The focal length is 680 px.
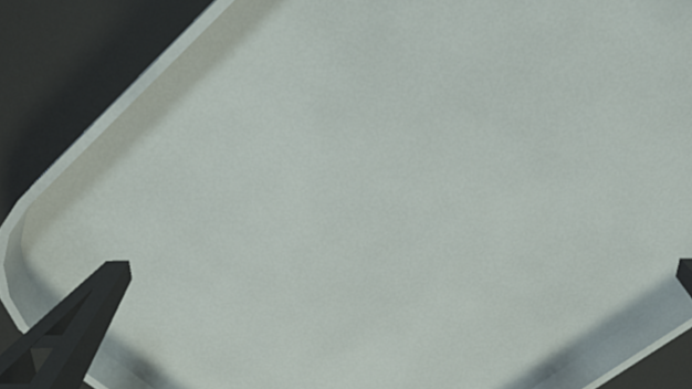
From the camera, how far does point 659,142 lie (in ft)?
0.532

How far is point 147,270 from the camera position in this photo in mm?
173

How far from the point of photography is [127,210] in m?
0.165

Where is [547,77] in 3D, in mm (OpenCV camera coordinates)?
(46, -26, 154)

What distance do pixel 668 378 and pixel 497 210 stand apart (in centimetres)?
8.0

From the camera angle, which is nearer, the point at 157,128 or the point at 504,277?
the point at 157,128

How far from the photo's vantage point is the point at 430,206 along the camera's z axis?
0.168 meters

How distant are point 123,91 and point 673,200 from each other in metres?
0.135

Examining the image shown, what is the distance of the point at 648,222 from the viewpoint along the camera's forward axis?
0.564 ft

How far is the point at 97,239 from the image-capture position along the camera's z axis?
16.9cm

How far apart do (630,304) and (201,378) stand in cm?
11.8

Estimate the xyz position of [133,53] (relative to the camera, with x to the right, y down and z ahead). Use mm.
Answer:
(-48, -31, 152)

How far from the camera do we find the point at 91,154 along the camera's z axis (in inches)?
6.25

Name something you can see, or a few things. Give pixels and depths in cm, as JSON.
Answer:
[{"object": "tray", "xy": [381, 198], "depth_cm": 16.6}]

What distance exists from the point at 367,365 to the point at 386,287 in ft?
0.085

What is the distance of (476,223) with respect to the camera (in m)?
0.170

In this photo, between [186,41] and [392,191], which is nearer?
[186,41]
